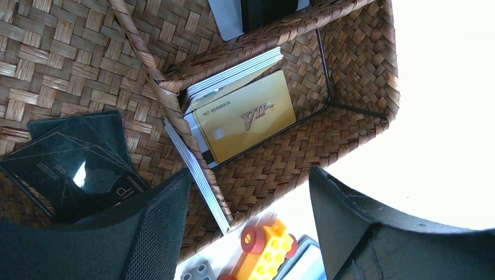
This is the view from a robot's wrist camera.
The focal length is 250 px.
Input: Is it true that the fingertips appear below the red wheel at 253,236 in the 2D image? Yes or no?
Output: No
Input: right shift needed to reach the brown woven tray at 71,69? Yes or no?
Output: No
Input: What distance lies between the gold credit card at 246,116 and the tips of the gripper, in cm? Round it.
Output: 9 cm
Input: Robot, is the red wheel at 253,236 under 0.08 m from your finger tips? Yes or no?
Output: No
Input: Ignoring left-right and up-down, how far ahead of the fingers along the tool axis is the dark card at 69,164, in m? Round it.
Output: 0.02 m
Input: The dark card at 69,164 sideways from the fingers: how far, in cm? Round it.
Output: Left: 13 cm
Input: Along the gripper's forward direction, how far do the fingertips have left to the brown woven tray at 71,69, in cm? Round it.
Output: 6 cm
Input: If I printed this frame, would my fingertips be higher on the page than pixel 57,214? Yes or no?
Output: Yes
